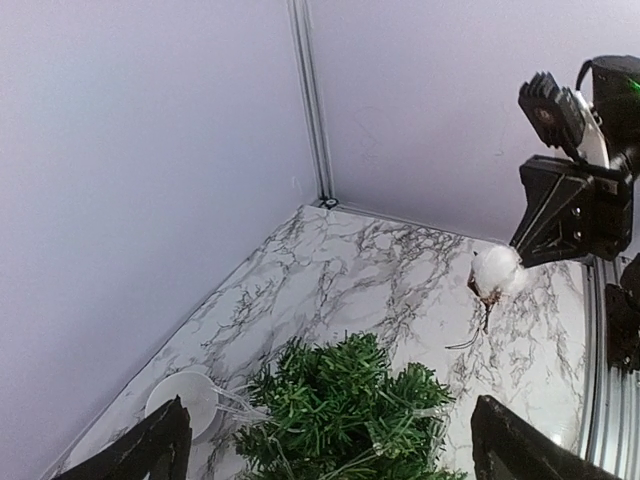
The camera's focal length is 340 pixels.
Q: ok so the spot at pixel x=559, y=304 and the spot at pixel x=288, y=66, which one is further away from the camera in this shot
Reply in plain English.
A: It's the spot at pixel x=288, y=66.
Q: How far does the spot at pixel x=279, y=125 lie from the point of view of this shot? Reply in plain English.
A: Roughly 73.3cm from the viewpoint.
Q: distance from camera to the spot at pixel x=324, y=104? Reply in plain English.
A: Maybe 78.7cm.
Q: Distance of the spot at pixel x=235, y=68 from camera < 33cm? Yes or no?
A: no
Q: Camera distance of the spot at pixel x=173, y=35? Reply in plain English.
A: Looks like 44.6cm.
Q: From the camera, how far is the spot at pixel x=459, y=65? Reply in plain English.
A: About 56.2cm from the camera.
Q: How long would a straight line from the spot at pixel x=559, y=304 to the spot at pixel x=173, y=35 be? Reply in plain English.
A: Roughly 82.5cm.
